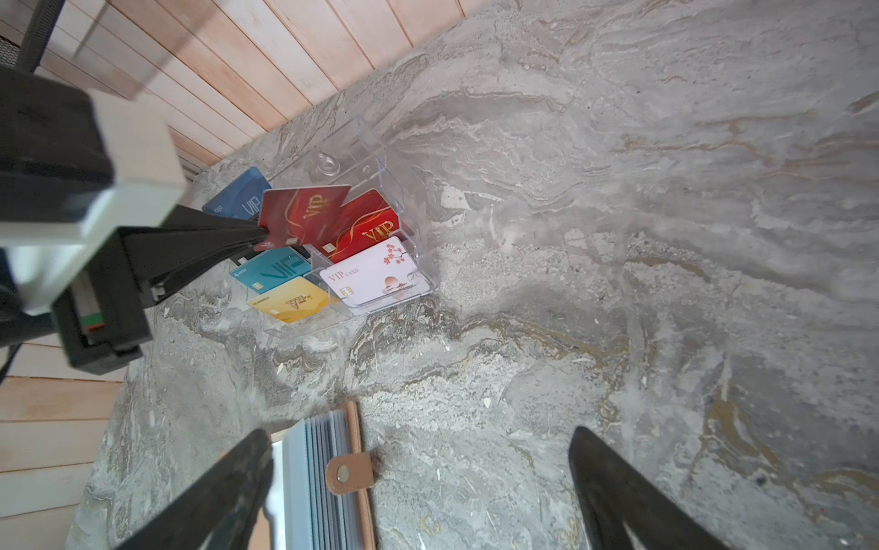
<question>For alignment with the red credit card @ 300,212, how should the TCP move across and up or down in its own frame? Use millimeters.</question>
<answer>Left by 79 mm, up by 25 mm</answer>
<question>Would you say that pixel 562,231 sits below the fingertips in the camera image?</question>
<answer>No</answer>
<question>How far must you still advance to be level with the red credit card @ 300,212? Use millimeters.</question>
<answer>145 mm</answer>
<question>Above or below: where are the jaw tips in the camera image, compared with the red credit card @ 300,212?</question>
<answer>Below</answer>
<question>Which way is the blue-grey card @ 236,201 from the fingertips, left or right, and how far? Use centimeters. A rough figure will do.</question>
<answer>Left by 17 cm</answer>
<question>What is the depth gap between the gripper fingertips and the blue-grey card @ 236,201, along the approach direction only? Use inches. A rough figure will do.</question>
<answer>9 in</answer>
